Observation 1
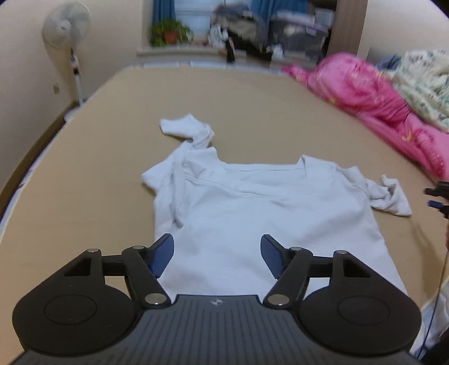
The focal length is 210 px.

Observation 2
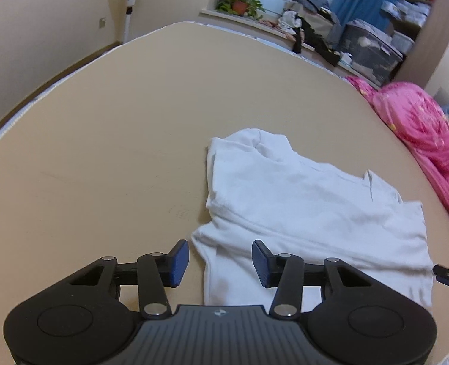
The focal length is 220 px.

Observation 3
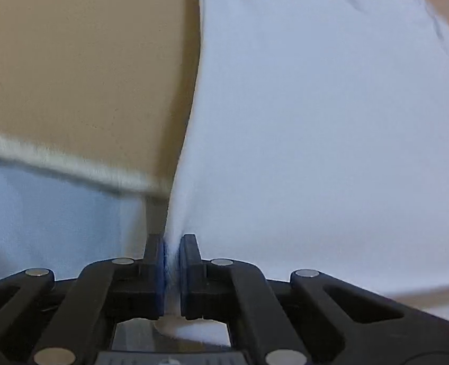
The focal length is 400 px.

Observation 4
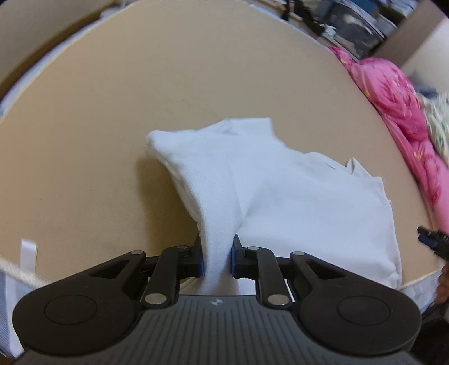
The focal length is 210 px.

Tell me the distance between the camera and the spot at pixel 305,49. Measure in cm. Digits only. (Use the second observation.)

162.2

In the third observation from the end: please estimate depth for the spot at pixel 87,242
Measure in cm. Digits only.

19.8

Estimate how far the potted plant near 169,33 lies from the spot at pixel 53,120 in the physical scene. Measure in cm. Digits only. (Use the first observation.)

145.1

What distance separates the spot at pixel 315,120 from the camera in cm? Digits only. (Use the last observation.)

46.9

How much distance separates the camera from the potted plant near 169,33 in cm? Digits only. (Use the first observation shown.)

173.7

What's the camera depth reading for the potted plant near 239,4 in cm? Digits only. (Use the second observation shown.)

164.4

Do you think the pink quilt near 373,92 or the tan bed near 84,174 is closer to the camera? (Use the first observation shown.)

tan bed

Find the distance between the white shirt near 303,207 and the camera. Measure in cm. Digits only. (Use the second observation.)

30.2

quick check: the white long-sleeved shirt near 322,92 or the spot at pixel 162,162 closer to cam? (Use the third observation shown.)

spot at pixel 162,162

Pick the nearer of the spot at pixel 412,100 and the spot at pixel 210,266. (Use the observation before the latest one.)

spot at pixel 210,266

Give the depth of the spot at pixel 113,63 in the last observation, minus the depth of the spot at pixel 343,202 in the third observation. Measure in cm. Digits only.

4.8

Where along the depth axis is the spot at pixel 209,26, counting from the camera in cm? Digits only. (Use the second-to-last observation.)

30.2

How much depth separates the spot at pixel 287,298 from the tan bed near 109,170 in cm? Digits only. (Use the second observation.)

20.1

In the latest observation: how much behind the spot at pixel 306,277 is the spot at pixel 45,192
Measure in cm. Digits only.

11.0

